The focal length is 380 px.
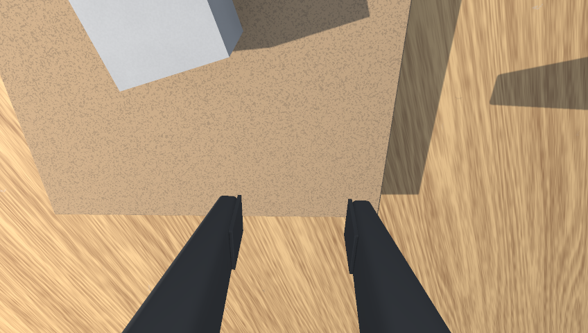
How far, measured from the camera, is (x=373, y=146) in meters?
0.22

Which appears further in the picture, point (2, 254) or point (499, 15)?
point (2, 254)

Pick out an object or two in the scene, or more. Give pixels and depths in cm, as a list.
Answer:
- cube [158, 35]: 14.1 cm
- box [215, 118]: 21.0 cm

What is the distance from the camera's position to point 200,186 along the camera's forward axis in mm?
233

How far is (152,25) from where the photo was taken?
0.14 m

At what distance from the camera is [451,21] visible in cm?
20.8

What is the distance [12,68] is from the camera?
195 mm

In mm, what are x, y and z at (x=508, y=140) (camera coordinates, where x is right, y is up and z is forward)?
(139, 17, 246)

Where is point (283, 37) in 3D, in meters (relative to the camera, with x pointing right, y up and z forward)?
(-0.005, 0.064, 0.187)

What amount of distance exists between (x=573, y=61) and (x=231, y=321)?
31.8 centimetres

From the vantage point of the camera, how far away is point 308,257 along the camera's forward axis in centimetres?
29.9

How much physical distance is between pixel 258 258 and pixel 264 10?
0.19m

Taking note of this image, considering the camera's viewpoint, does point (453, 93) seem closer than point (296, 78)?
No

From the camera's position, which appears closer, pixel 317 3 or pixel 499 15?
pixel 317 3

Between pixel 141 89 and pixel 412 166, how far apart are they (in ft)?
0.57

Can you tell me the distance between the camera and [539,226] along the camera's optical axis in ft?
0.93

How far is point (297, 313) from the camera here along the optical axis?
334 mm

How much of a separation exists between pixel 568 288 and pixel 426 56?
24.5cm
